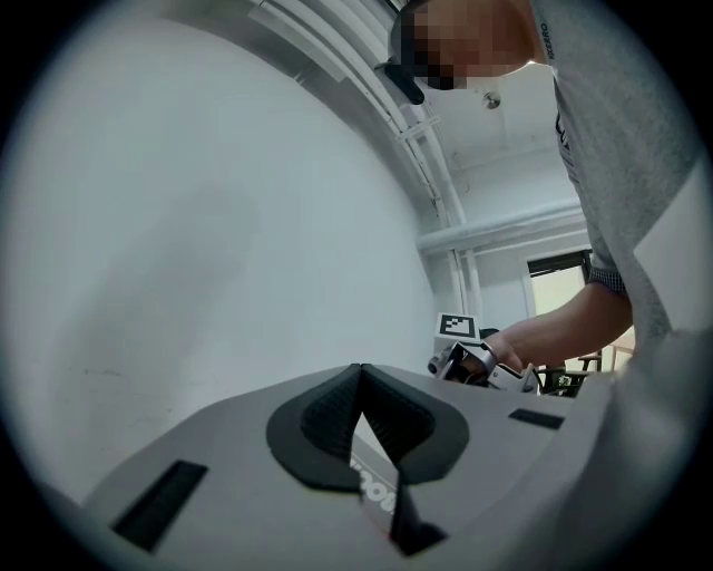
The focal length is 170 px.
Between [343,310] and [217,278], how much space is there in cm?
48.0

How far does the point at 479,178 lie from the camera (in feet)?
5.70

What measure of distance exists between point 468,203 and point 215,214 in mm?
2447

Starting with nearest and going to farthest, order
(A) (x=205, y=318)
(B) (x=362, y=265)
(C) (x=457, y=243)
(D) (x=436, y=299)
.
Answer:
(A) (x=205, y=318)
(B) (x=362, y=265)
(C) (x=457, y=243)
(D) (x=436, y=299)

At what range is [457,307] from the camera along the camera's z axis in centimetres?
163.6

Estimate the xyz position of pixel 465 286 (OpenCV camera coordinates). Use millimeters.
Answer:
(1213, 49, 1689)

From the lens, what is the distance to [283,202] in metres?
0.54

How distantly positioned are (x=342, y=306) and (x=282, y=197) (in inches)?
19.16

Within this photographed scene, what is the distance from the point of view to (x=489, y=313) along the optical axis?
1.61 m

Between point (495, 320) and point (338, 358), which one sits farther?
point (495, 320)

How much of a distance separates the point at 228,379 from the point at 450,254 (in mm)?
2035

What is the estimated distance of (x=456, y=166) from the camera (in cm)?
191.4

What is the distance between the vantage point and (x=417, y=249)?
5.497ft

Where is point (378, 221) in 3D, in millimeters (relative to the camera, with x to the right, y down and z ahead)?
(147, -409, 1097)

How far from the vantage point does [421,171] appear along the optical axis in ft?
4.96

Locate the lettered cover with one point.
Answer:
(374, 474)

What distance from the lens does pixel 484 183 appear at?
1.70m

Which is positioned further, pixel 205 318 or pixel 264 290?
pixel 264 290
